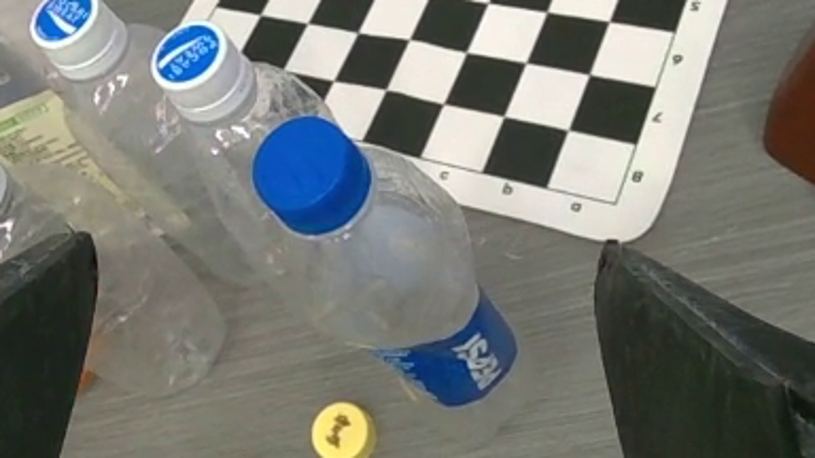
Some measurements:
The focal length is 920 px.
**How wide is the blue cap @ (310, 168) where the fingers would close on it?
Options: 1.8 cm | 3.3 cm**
3.3 cm

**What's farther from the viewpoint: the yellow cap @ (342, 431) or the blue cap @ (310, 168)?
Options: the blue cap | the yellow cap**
the yellow cap

